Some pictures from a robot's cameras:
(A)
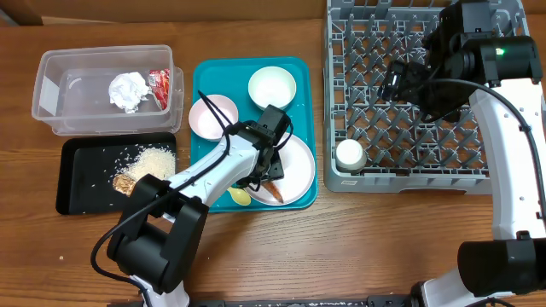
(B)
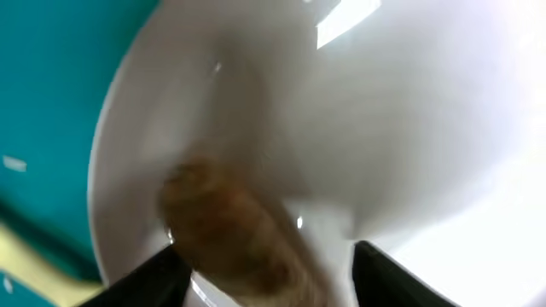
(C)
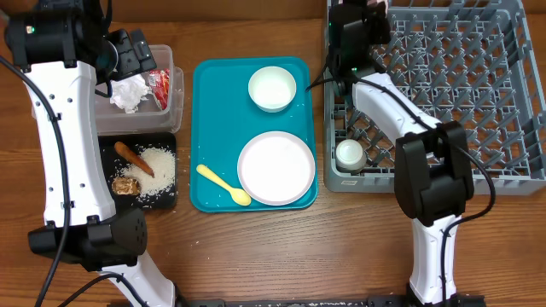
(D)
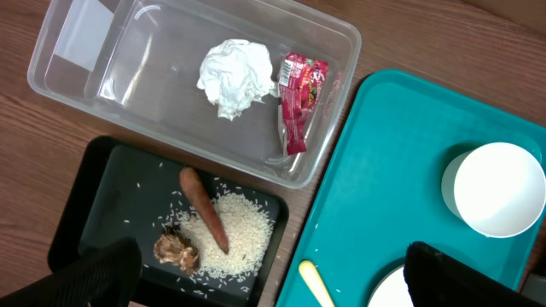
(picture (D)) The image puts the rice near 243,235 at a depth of 38.1 cm.
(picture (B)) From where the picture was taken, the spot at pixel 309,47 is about 7.8 cm away.
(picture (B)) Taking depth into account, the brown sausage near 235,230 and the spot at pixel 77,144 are 6.1 cm apart.
